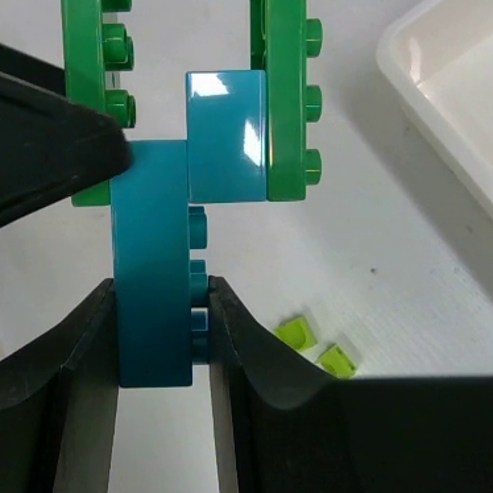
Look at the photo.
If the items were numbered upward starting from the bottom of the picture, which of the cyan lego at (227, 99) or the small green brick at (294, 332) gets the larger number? The cyan lego
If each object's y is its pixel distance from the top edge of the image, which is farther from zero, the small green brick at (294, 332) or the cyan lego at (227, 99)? The small green brick
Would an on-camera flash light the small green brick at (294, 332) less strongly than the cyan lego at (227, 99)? Yes
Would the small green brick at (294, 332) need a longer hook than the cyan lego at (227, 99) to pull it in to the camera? Yes
